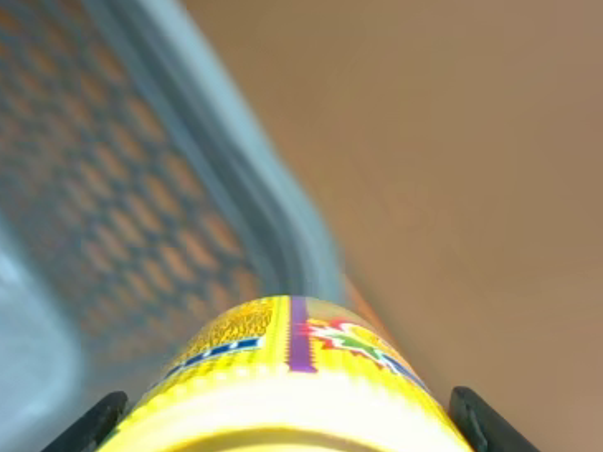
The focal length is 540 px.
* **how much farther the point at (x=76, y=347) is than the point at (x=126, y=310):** 5 cm.
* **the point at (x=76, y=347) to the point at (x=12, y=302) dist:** 6 cm.
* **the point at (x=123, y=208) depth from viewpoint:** 30 cm.
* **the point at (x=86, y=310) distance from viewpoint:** 38 cm.
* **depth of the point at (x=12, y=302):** 39 cm.
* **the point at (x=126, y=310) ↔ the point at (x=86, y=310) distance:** 5 cm.
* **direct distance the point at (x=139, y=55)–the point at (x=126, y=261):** 13 cm.
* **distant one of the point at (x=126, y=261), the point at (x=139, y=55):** The point at (x=126, y=261).
